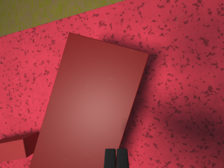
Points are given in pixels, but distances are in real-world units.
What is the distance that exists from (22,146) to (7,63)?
18.1 centimetres

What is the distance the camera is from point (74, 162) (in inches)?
6.04

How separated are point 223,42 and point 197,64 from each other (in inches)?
2.03

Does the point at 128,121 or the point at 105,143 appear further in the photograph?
the point at 128,121

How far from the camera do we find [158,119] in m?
0.23

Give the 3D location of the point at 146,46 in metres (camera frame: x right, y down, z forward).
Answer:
(0.062, -0.067, 0.232)

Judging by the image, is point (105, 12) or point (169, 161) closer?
point (169, 161)

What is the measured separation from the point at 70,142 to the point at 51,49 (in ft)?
0.64

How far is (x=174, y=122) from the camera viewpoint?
221 mm

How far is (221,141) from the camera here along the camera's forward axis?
20.9cm

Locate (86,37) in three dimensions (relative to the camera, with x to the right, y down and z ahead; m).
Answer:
(-0.030, -0.055, 0.153)

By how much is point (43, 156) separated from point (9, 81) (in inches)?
8.20

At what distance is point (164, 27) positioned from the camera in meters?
0.23

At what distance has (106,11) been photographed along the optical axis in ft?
0.81

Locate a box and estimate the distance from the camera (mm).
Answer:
(88, 103), 152 mm

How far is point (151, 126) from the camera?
22.8 cm

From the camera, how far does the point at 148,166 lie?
0.23 meters

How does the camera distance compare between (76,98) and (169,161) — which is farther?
(169,161)

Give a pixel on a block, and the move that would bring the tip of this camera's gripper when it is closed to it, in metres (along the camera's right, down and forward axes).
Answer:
[18, 146], offset (-0.172, 0.057, 0.127)
